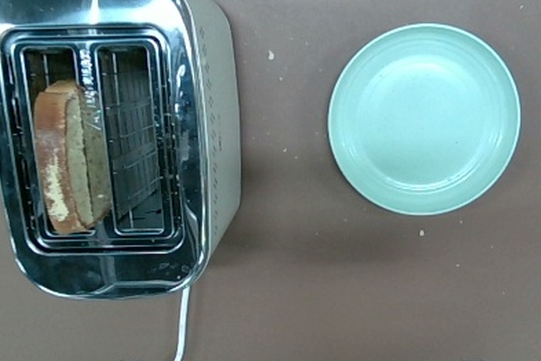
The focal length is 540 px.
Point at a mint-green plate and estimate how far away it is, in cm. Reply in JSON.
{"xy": [424, 110], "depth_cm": 56.6}
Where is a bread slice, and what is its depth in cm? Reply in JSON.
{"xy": [69, 145], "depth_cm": 35.0}
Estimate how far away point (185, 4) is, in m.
0.376
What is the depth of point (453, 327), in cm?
63.0
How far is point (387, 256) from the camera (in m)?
0.609
